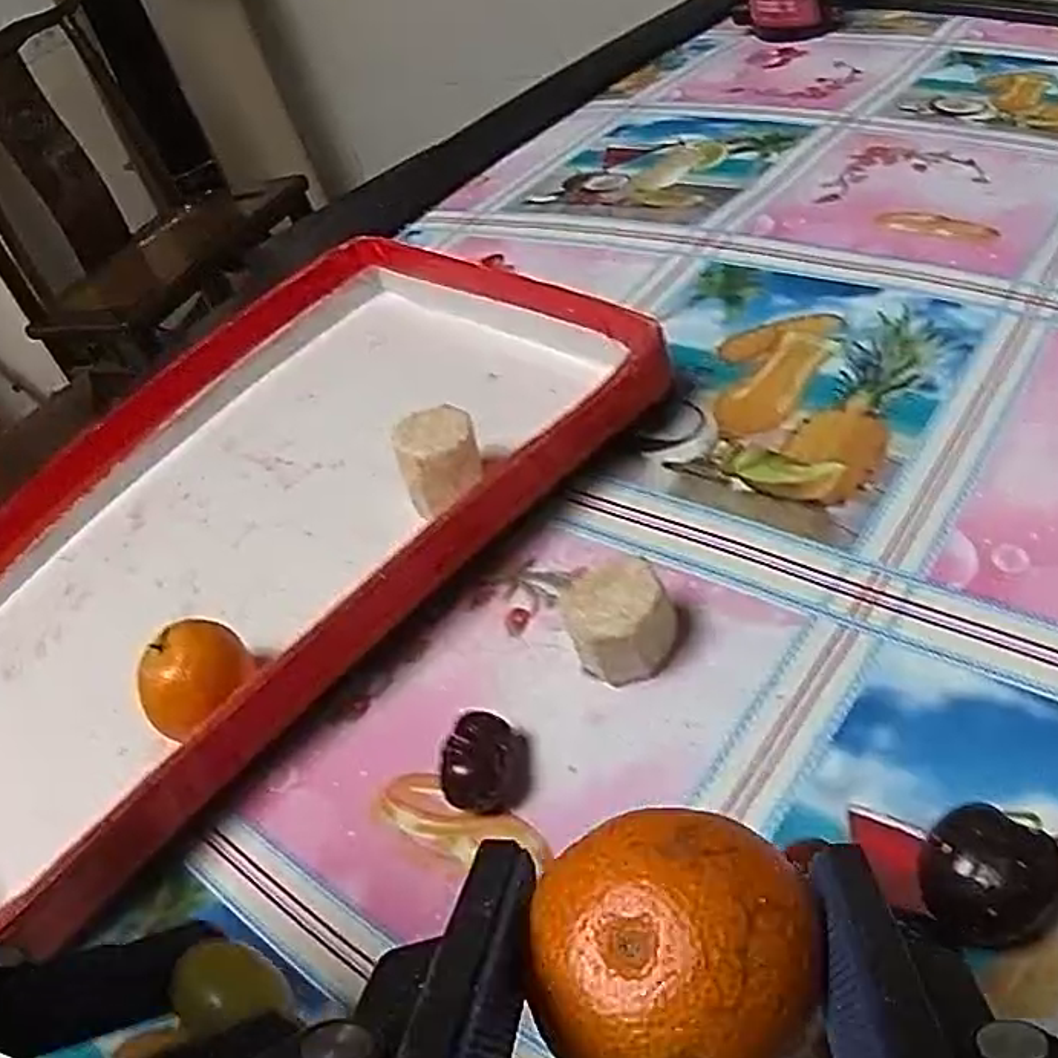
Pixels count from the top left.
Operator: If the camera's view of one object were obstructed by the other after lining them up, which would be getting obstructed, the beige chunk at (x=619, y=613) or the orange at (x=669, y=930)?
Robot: the beige chunk
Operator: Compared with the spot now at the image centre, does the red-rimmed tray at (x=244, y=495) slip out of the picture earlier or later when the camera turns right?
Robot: earlier
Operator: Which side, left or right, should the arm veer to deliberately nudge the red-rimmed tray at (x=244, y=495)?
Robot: left
